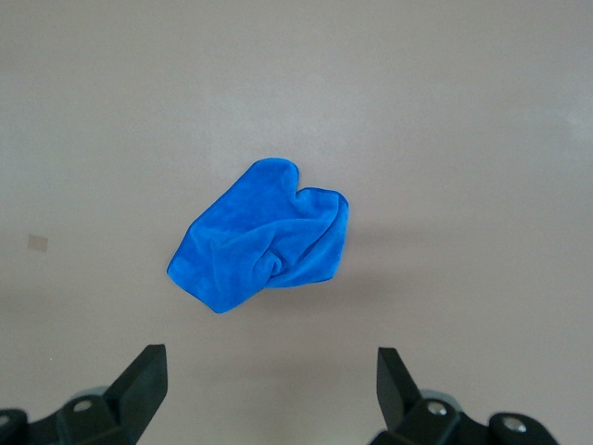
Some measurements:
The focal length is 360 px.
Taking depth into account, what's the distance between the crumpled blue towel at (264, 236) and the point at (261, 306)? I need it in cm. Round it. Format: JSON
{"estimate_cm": 12}
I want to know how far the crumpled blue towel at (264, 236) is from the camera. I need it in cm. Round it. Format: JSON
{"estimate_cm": 54}
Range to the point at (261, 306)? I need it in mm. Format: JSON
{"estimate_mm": 577}
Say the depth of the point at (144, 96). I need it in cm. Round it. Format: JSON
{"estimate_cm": 53}
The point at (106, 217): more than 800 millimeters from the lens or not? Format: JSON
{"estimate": false}
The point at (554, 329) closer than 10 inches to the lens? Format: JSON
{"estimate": false}
